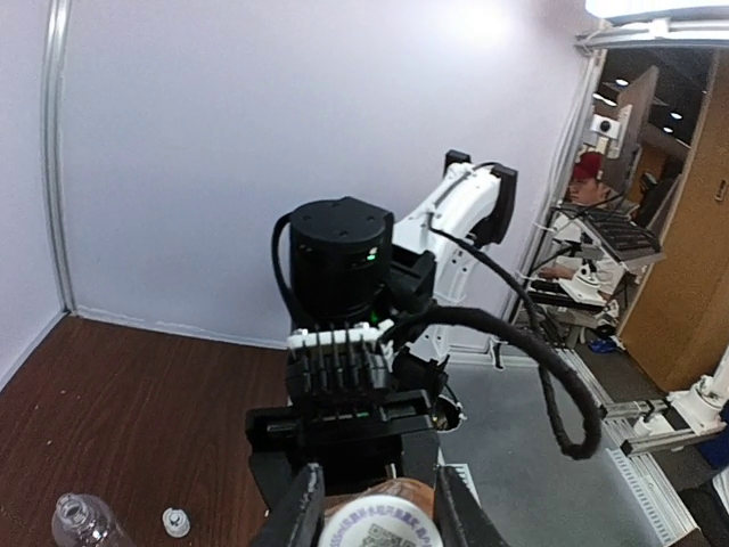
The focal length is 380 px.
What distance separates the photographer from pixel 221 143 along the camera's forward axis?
61.4cm

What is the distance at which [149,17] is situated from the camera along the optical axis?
19.21 inches

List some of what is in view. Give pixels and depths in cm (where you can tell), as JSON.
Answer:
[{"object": "clear bottle", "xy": [80, 524]}, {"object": "loose white cap", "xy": [174, 521], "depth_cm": 36.6}, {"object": "person", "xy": [581, 188]}]

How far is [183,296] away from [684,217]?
2.98 metres

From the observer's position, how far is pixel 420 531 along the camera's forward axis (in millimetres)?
74

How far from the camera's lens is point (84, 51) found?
0.49m

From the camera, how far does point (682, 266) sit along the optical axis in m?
2.09

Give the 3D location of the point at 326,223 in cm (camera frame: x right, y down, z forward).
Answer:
(-2.8, -3.5, 21.7)

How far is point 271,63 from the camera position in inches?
22.09

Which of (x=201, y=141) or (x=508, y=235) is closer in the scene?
(x=201, y=141)

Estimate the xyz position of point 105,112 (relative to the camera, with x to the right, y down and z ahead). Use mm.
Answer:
(-509, -326, 553)

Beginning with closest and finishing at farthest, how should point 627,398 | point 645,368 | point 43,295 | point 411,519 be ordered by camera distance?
point 411,519 < point 43,295 < point 627,398 < point 645,368

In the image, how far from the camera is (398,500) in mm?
77

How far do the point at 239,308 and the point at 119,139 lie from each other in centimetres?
42.4

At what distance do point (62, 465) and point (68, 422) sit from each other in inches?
3.43

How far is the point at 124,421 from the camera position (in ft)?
1.62

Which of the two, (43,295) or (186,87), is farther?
(43,295)

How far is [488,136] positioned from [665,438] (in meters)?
0.77
